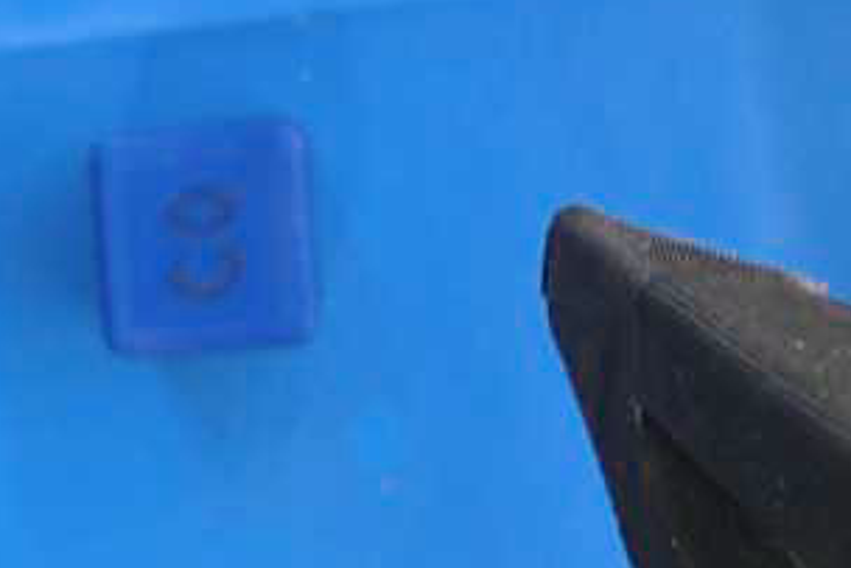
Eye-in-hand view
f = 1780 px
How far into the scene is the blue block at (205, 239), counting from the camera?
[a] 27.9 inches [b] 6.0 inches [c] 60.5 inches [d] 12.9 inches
d
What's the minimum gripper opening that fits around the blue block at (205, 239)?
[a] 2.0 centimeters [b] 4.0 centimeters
b
